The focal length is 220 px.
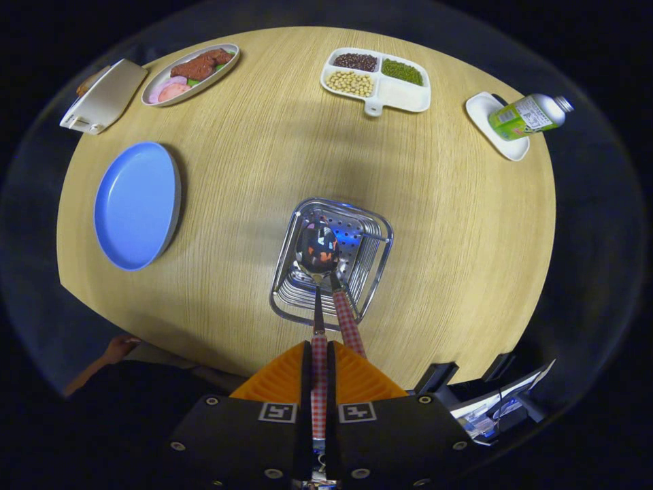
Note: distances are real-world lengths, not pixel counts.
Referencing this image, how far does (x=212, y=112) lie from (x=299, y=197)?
0.672 feet

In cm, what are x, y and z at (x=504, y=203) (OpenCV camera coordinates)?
(25.2, -7.0, 23.5)

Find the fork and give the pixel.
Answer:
(347, 323)

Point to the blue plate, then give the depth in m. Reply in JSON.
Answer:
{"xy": [137, 205], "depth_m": 0.235}

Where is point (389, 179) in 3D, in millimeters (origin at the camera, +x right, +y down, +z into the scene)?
(72, -86, 238)

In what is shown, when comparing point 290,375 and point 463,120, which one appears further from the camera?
point 463,120

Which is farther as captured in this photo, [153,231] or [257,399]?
[153,231]

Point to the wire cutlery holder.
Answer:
(350, 239)

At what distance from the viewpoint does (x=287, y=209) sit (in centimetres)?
24.3

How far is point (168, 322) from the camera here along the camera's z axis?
0.863 ft

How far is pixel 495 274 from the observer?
0.245 metres

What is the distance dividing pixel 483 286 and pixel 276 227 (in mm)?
286

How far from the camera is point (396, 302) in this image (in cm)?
25.0

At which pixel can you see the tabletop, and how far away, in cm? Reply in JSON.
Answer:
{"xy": [260, 170], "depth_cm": 24.0}

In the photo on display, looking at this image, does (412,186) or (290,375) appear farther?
(412,186)

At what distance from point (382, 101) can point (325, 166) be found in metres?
0.130

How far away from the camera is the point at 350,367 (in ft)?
0.329

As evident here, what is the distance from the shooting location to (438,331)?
253 mm

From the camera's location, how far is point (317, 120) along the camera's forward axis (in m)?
0.233

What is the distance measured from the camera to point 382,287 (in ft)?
0.817

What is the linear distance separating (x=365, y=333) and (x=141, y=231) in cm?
35.0
